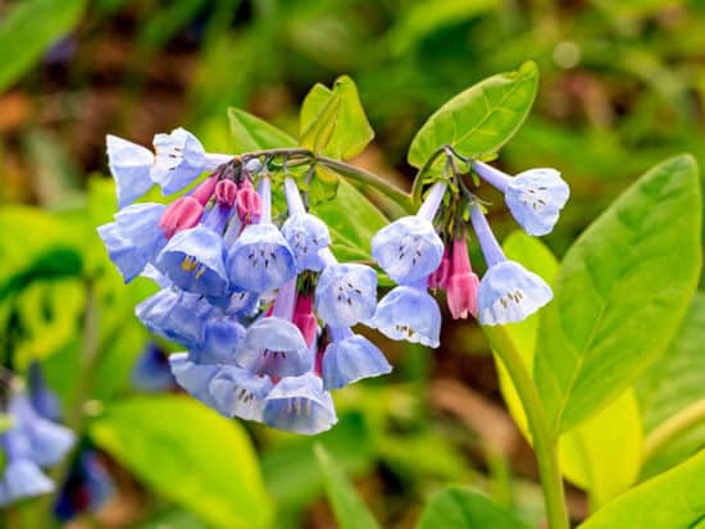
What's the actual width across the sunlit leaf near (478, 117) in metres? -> 0.015 meters
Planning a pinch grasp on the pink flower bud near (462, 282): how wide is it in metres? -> 0.007 meters
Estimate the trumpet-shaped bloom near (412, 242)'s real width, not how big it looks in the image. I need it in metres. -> 0.013 meters
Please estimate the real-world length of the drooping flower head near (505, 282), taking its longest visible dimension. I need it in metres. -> 0.026 meters
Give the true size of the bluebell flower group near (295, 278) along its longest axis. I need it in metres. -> 0.092 meters
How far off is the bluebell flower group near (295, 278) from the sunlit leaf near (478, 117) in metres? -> 0.058 meters
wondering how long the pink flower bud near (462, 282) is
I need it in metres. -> 0.017 meters
